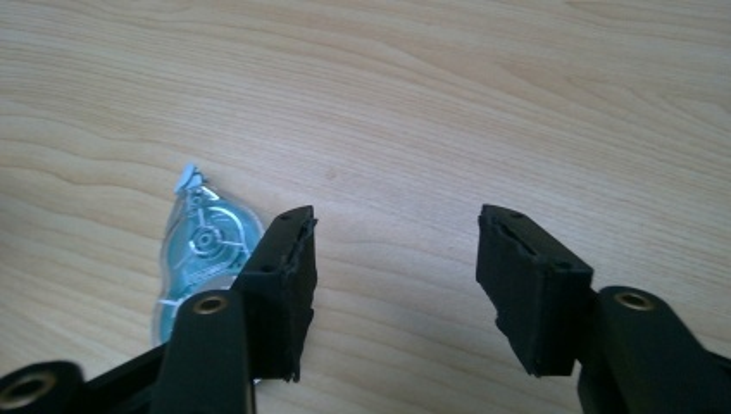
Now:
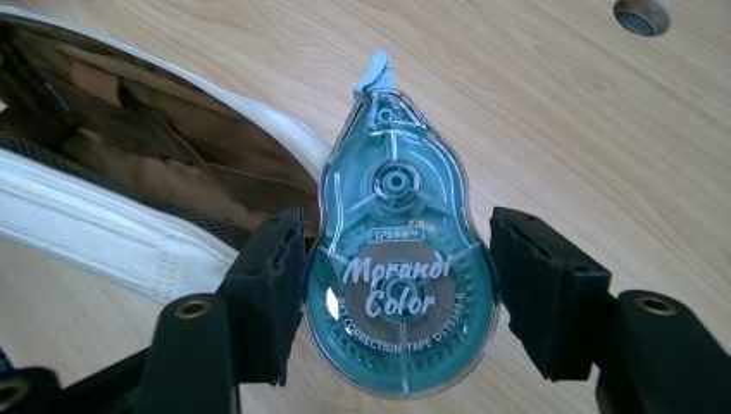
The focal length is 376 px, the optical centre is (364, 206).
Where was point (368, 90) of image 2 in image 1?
moved
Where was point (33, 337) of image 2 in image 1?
out of view
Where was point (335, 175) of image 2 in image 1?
moved
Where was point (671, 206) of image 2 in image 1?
[425, 40]
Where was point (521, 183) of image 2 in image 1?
[229, 91]
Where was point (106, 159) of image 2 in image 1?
out of view
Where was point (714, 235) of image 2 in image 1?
[485, 50]
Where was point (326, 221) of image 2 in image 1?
moved
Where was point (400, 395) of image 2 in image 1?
moved
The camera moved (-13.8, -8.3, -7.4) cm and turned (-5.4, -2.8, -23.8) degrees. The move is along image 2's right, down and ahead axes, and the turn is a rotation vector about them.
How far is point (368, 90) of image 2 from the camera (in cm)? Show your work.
In image 1: it moved, so can't triangulate
Estimated depth ≈ 8.6 cm
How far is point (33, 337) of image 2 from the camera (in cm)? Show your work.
In image 1: out of view, so can't triangulate
Estimated depth ≈ 21.6 cm
